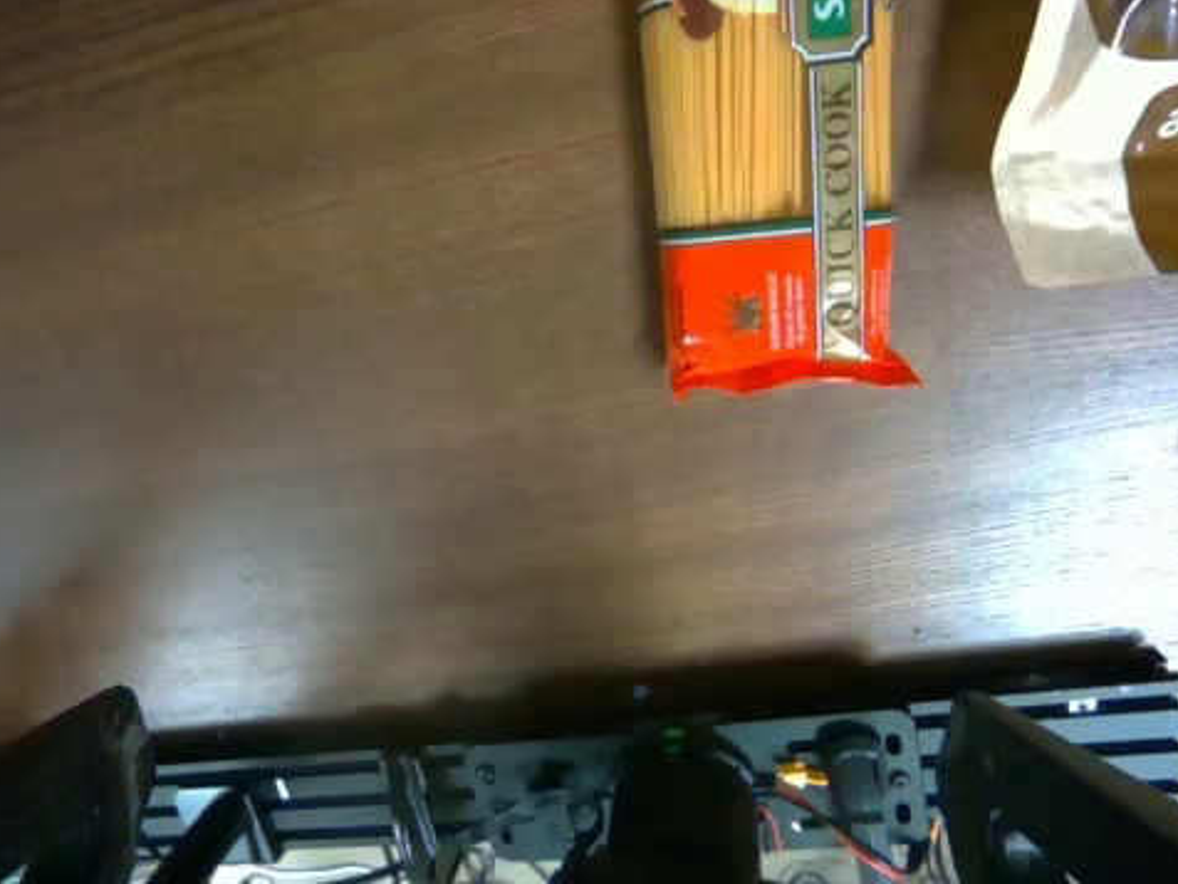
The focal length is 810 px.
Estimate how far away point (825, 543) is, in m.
0.34
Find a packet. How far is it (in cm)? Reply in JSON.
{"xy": [1174, 130], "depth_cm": 25.1}
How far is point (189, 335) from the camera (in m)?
0.37
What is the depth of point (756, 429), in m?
0.33
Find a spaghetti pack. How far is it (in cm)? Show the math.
Pixel: (765, 63)
Opposite edges: (656, 197), (888, 183)
Size in the image = sqrt((888 - 656)^2 + (197 - 183)^2) = 232 px
Physical size: about 7.9 cm
Distance from the camera = focal length * physical size / size in the image = 810 * 7.9 / 232 = 27.6 cm
